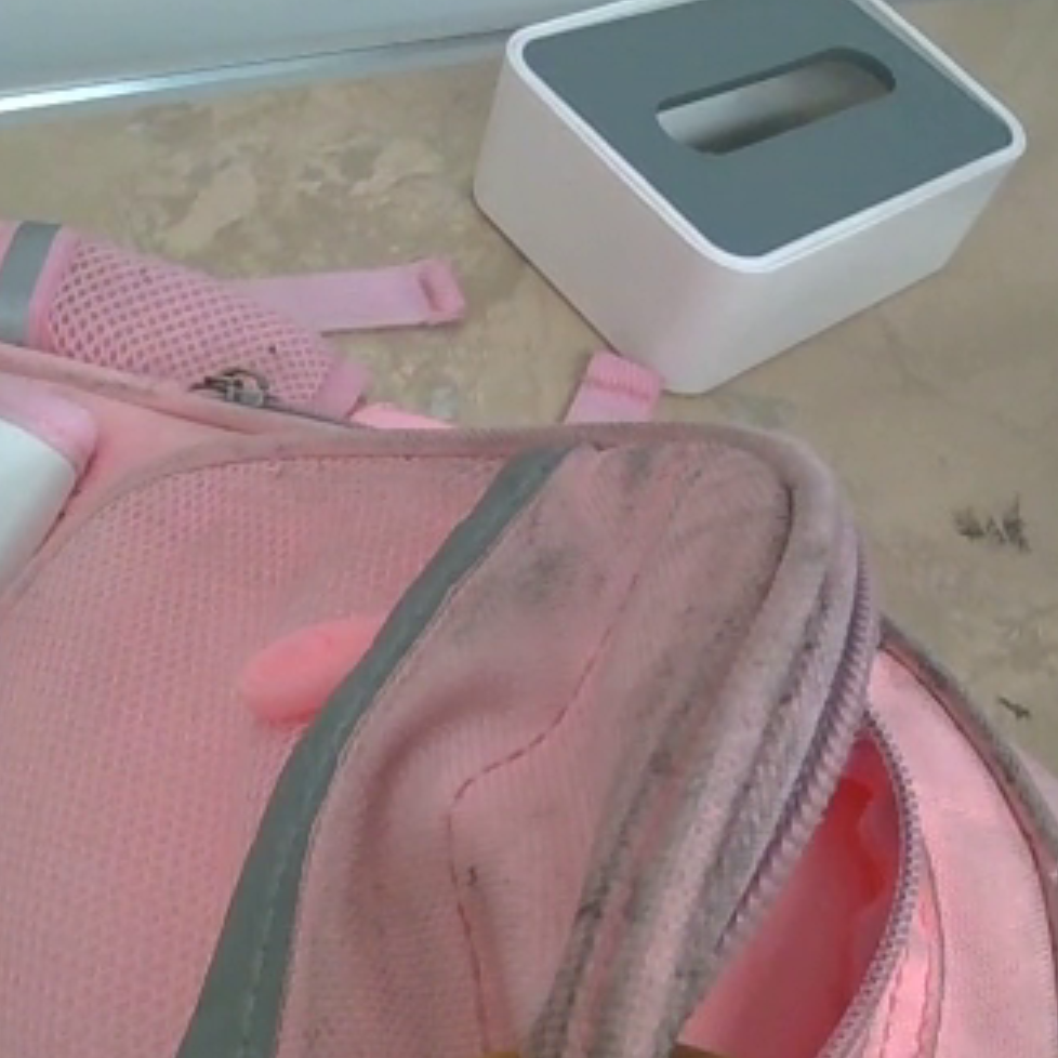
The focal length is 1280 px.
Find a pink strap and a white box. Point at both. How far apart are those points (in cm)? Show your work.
Pink strap: pixel (404, 293), depth: about 42.9 cm
White box: pixel (715, 228), depth: about 39.8 cm
Offset across the image: about 10.2 cm
Depth offset = 42.9 - 39.8 = 3.1 cm
Total distance = sqrt(offset across the image^2 + depth offset^2) = sqrt(10.2^2 + 3.1^2) = 10.7 cm
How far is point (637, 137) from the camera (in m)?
0.412
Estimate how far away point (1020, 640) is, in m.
0.429
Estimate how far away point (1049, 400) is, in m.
0.499
